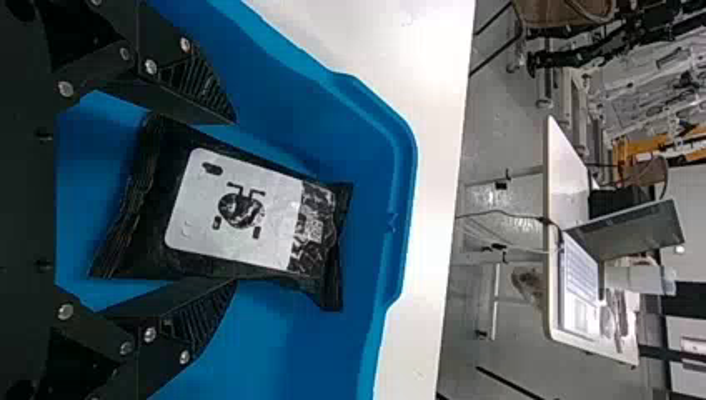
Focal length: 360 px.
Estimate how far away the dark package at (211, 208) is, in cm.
20.9
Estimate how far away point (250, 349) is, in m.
0.231
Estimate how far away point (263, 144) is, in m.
0.255
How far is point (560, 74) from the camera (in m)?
3.621
